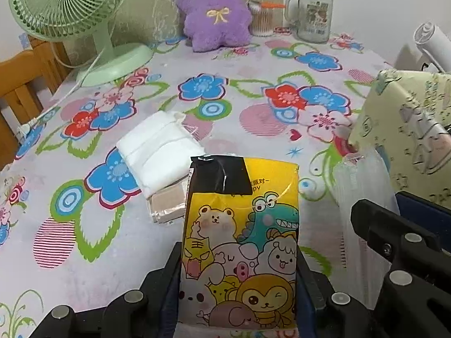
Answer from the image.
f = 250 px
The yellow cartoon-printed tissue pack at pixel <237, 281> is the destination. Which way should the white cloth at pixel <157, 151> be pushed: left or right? right
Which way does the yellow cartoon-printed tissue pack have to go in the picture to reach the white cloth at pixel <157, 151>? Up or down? up
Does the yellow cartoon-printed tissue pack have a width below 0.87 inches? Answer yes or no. no
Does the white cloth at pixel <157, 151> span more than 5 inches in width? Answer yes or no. no
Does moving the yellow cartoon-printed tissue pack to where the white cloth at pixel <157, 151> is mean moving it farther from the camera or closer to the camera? farther
